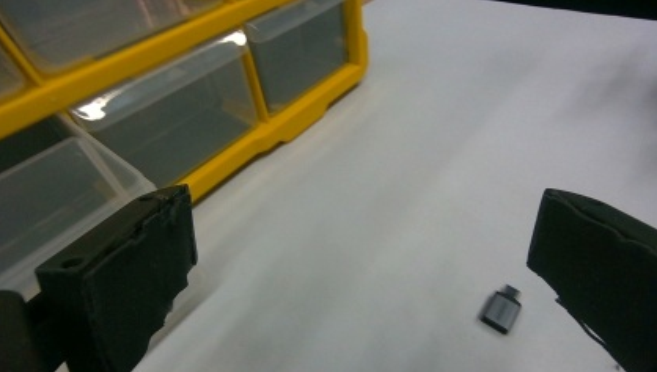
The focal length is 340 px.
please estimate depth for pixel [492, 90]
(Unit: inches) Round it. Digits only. 13
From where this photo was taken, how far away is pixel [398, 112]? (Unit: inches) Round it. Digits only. 13
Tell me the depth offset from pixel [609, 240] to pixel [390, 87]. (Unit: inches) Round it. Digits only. 11
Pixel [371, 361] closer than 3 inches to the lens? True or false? False.
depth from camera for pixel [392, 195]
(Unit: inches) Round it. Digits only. 10
